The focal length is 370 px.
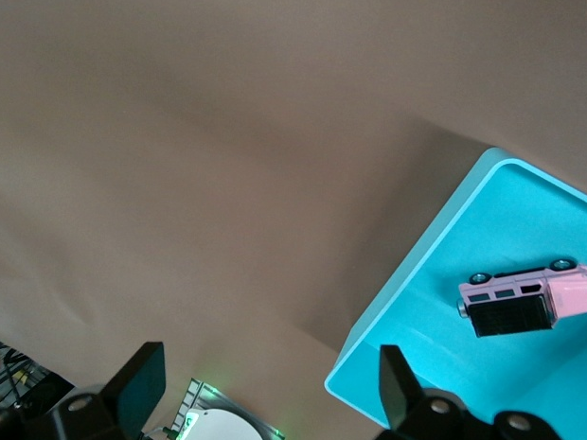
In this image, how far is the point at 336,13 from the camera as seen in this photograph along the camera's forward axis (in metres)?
0.36

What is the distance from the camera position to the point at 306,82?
0.40 metres

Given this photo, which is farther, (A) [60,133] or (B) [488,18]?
(A) [60,133]

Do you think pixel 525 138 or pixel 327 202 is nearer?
pixel 525 138

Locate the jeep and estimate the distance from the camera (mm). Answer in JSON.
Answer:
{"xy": [529, 299], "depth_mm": 358}

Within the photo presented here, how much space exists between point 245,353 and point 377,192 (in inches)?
13.92

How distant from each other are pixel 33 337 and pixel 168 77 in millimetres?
698

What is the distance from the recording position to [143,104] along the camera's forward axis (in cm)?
48.2

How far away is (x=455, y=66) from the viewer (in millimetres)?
346

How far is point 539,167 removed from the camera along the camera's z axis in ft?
1.17

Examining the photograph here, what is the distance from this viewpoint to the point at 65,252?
654 mm

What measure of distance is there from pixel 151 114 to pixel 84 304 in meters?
0.42

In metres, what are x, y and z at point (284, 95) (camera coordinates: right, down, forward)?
(-0.010, -0.141, 0.413)

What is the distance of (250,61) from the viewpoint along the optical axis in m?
0.41

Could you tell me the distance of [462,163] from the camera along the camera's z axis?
0.38 metres

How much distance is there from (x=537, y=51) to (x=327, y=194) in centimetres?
24.7

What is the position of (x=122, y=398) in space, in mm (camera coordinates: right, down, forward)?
(-54, 56, 116)

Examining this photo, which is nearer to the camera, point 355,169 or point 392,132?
point 392,132
